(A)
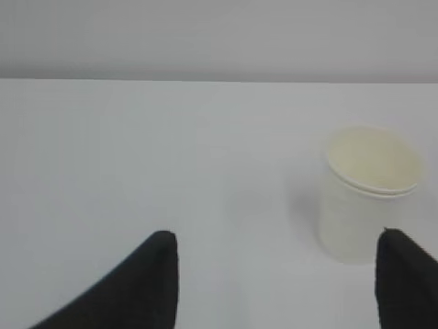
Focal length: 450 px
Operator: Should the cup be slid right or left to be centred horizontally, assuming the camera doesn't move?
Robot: Left
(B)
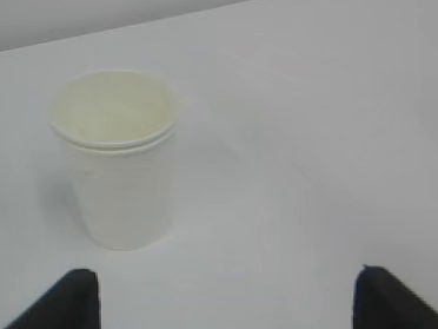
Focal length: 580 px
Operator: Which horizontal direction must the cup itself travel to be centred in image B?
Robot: Right
